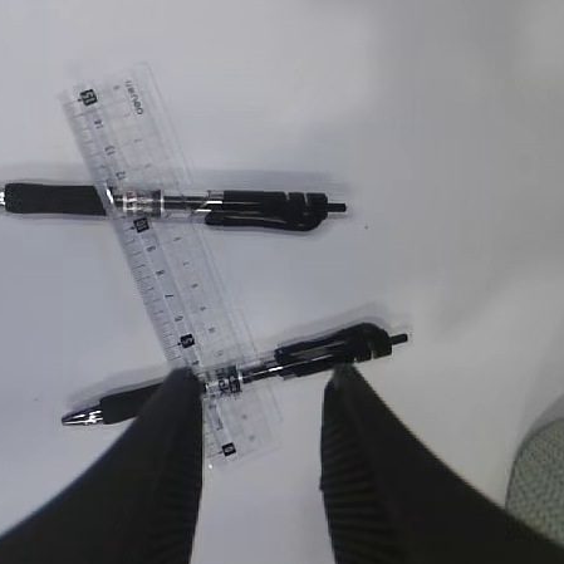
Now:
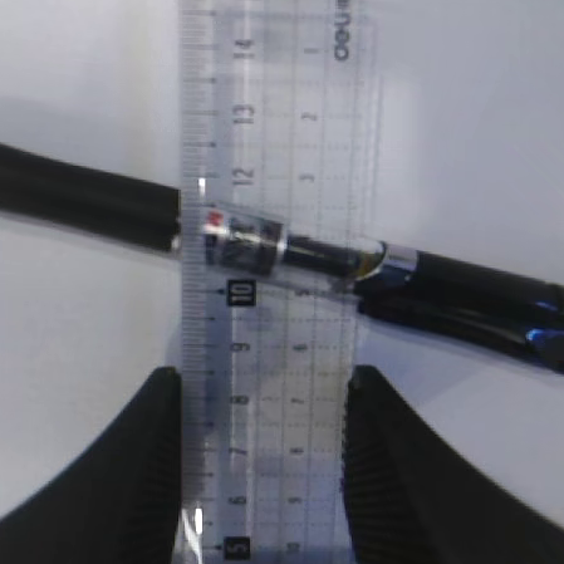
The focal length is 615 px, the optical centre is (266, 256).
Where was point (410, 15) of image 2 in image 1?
[193, 90]
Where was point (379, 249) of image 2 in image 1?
[207, 193]
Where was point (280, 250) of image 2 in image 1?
[161, 202]
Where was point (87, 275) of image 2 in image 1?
[75, 236]
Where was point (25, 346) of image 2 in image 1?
[53, 276]
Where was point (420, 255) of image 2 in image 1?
[224, 192]
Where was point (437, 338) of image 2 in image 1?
[245, 230]
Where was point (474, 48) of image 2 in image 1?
[225, 98]
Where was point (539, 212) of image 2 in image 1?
[274, 163]
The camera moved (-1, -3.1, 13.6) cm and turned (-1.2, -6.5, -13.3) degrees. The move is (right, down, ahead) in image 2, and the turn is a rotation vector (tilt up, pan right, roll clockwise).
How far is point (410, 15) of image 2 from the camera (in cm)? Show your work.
Match in image 1: (193, 90)
Lens distortion: small
Corrected for the turn = (193, 90) rotated by (1.2, 6.5, 13.3) degrees = (304, 72)
Shift in x = 304 - 410 = -106 px
Pixels from centre = 304 - 266 = 38 px
Depth = (focal length * move right - pixels from centre * move ahead) / shift = (615 * (-1) - 38 * 13.6) / (-106) = (-615 - 516.8) / (-106) = -1131.8 / (-106) = 10.7 cm
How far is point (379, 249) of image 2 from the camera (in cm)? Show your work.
Match in image 1: (207, 193)
Lens distortion: small
Corrected for the turn = (207, 193) rotated by (1.2, 6.5, 13.3) degrees = (294, 176)
Shift in x = 294 - 379 = -85 px
Pixels from centre = 294 - 266 = 28 px
Depth = (focal length * move right - pixels from centre * move ahead) / shift = (615 * (-1) - 28 * 13.6) / (-85) = (-615 - 380.8) / (-85) = -995.8 / (-85) = 11.7 cm
